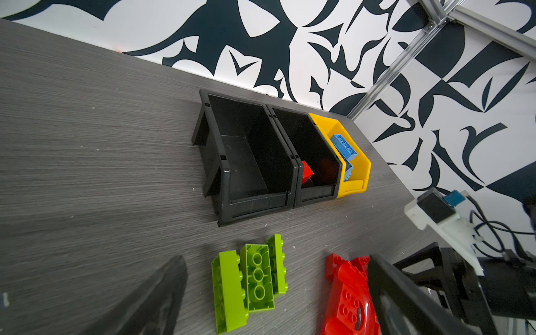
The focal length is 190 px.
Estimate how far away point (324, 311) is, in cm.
25.3
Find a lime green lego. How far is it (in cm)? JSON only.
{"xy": [274, 243], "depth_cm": 24.6}
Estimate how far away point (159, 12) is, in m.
0.383
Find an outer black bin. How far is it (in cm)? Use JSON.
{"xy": [250, 165], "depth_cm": 34.8}
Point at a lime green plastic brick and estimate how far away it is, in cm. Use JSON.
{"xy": [255, 271], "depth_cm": 22.0}
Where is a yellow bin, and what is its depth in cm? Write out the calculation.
Pixel: (330, 127)
Edge pixels: (333, 118), (358, 193)
Size in the image = sqrt((358 - 333)^2 + (193 - 118)^2) = 79 px
Physical size ≈ 18.8 cm
Distance from the camera = focal length * physical size / size in the image = 190 * 18.8 / 79 = 45.2 cm
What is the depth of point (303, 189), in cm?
30.7
